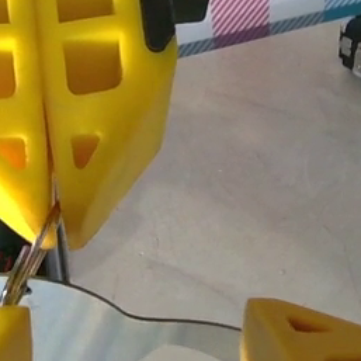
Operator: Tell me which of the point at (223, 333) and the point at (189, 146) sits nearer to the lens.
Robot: Should be the point at (223, 333).
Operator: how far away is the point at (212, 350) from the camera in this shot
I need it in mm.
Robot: The point at (212, 350) sits about 428 mm away.
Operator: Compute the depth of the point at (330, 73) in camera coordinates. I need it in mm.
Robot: Around 682 mm.
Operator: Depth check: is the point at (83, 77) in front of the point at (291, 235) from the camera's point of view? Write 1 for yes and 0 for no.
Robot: 1
